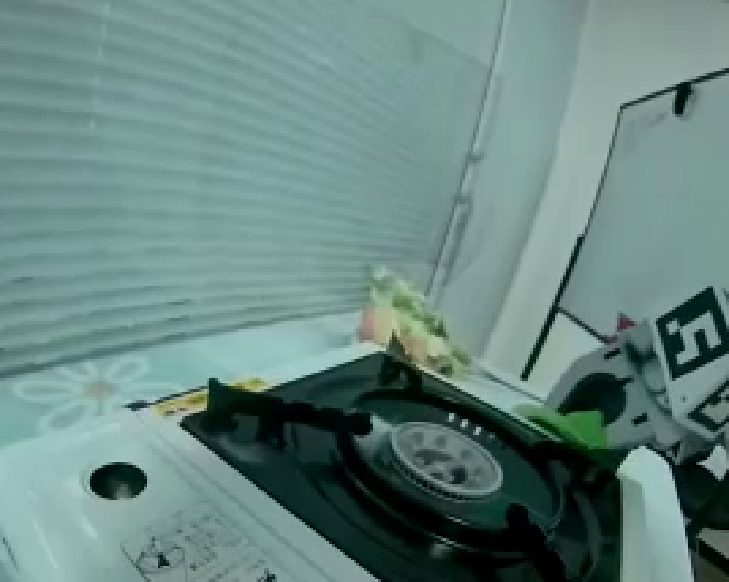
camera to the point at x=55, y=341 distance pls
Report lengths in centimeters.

34.4 centimeters.

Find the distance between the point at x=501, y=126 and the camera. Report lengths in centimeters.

122.3 centimeters.

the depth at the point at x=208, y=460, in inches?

6.1 inches.

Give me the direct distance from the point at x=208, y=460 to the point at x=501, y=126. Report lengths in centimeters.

128.1 centimeters.

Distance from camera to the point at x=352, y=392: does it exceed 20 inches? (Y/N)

N.

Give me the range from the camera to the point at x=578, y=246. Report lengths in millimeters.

1776 millimeters.

